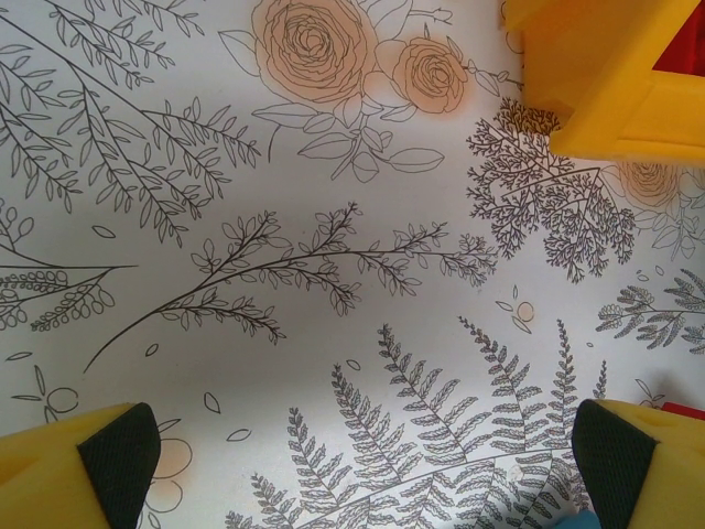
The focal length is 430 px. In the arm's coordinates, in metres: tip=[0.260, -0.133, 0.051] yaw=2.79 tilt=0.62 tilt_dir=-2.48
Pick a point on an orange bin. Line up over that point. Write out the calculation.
Orange bin: at (598, 55)
Spot straight below the gripper: (318, 387)
Offset right in the image: about 0.073 m
Offset up in the image: about 0.095 m
Image right, in the arm's axes = (cos(yaw), sin(yaw)) = (cos(2.79), sin(2.79)) = (-0.939, 0.344)
Image up, in the arm's axes = (-sin(yaw), cos(yaw)) = (-0.344, -0.939)
Move = offset right * image right + offset up * image up = 0.073 * (-0.939, 0.344) + 0.095 * (-0.344, -0.939) = (-0.101, -0.064) m
Target = tip + move = (0.260, -0.133) + (-0.101, -0.064) = (0.159, -0.197) m
Distance to move = sqrt((-0.101)^2 + (-0.064)^2) = 0.120 m
Already lined up (within 0.02 m)? 0.120 >= 0.02, so no
